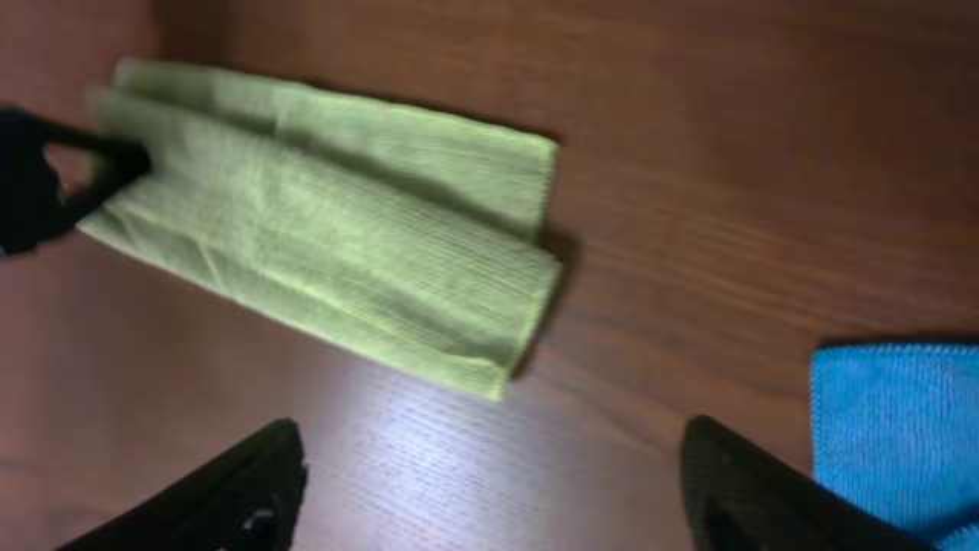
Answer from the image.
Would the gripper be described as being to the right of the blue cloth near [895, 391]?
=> no
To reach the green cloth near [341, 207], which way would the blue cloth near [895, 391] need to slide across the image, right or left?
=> left
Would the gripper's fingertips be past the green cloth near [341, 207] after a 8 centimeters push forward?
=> no
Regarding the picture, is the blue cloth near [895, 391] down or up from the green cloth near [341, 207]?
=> down
